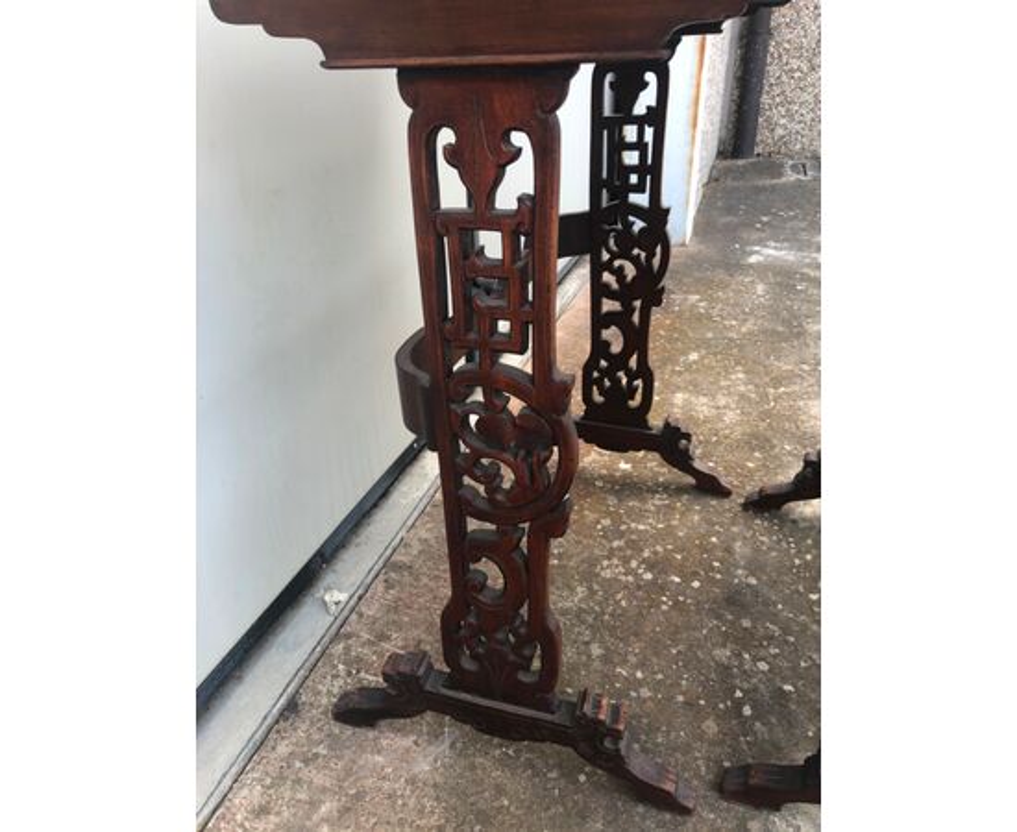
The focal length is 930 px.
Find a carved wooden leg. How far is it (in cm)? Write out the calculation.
Pixel: (494, 428)
Opposite edges: (472, 73), (516, 738)
Span in the image = √((516 − 472)² + (738 − 73)²) = 666 px
Actual span ≈ 56.4 cm
Depth = focal length × actual span / span in the image = 930 × 56.4 / 666 = 78.8 cm
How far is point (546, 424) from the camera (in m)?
0.762
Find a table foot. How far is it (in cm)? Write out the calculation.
Pixel: (518, 723)
Opposite edges: (344, 694), (688, 794)
Span in the image = √((688 − 344)² + (794 − 694)²) = 358 px
Actual span ≈ 34.1 cm
Depth = focal length × actual span / span in the image = 930 × 34.1 / 358 = 88.6 cm
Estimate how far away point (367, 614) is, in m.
1.082
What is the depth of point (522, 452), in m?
0.782
